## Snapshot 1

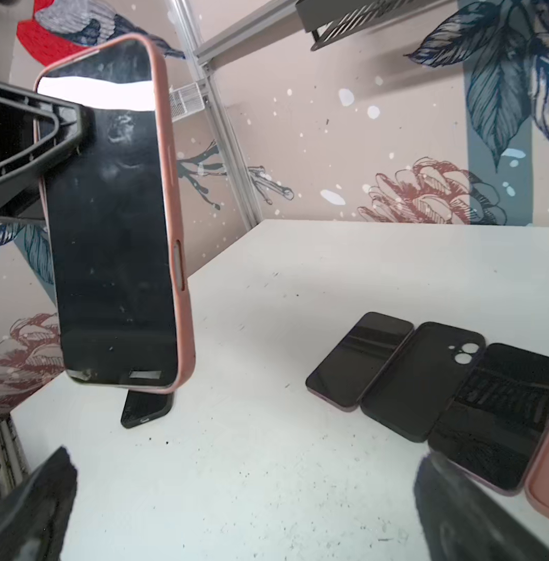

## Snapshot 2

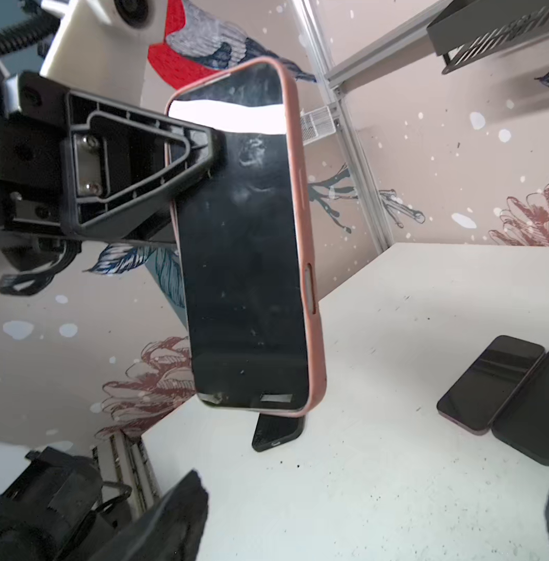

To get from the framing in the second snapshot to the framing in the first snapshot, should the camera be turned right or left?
Right
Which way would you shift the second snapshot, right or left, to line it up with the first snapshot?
Left
